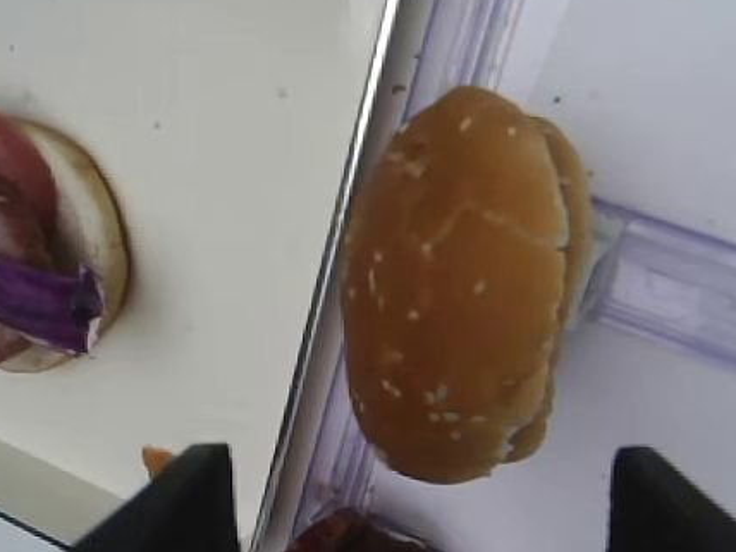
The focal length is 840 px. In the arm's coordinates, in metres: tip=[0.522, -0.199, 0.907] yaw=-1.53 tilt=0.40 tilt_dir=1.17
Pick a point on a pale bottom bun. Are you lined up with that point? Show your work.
Pale bottom bun: pixel (88, 238)
Spot straight below the gripper: (496, 419)
Gap right in the picture ≈ -0.163 m
Gap up in the picture ≈ 0.012 m
Picture right, in the arm's axes = (cos(yaw), sin(yaw)) = (cos(-1.53), sin(-1.53)) = (0.041, -0.999)
Picture up, in the arm's axes = (-sin(yaw), cos(yaw)) = (0.999, 0.041)
Move = gap right * picture right + gap up * picture up = -0.163 * (0.041, -0.999) + 0.012 * (0.999, 0.041) = (0.005, 0.163) m
Goal = tip + move = (0.522, -0.199) + (0.005, 0.163) = (0.527, -0.036) m
Distance to move = sqrt(0.005^2 + 0.163^2) = 0.163 m
Lined up (within 0.02 m)? 0.163 >= 0.02, so no
